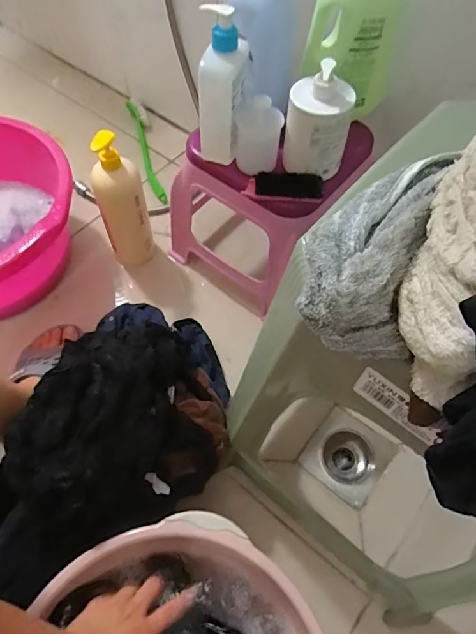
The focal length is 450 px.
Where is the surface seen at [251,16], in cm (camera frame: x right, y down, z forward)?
(1.7, -37.6, 55.7)

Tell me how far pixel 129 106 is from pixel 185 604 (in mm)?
1043

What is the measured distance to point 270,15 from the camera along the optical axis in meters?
0.56

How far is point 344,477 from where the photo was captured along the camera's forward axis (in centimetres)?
73.6

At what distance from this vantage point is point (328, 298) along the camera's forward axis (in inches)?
8.84

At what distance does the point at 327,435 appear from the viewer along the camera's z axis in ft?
2.43

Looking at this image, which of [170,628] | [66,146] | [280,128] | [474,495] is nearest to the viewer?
[474,495]

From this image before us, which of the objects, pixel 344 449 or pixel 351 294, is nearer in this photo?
pixel 351 294

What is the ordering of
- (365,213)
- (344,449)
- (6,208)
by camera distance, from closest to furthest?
(365,213) < (344,449) < (6,208)

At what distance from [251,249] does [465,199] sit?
72.7 centimetres

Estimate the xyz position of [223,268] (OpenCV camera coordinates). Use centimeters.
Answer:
(-2.8, -9.0, 83.5)

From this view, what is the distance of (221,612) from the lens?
53.1cm

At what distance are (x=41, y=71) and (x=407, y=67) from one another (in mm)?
993

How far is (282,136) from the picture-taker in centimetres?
63.3

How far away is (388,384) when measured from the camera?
279 mm

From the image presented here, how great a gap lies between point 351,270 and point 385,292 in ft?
0.08

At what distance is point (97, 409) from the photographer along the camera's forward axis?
0.52 metres

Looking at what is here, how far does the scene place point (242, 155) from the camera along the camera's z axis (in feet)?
2.12

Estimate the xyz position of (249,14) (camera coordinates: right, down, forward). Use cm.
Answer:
(1.4, -37.7, 55.5)

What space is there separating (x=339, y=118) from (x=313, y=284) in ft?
1.34

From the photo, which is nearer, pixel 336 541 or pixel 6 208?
pixel 336 541

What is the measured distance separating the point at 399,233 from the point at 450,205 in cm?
2.8
